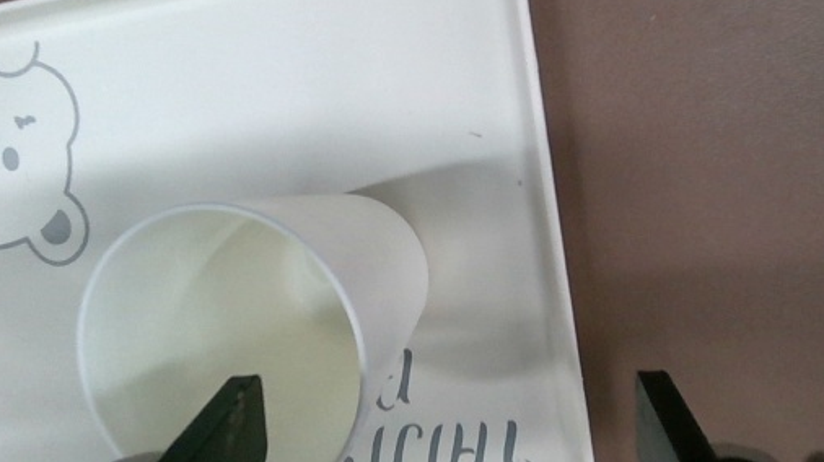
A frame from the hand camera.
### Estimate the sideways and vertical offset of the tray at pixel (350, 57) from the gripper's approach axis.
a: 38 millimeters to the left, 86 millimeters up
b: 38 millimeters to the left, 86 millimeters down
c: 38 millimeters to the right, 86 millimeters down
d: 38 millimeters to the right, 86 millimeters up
a

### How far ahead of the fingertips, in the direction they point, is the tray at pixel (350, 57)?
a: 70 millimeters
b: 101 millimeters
a

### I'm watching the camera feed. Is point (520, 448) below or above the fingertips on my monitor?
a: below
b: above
a

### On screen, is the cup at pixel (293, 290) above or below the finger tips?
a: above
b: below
a

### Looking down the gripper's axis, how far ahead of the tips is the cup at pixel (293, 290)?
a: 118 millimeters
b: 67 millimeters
b

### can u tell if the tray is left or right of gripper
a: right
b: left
b

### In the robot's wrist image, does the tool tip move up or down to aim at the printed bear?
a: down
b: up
b

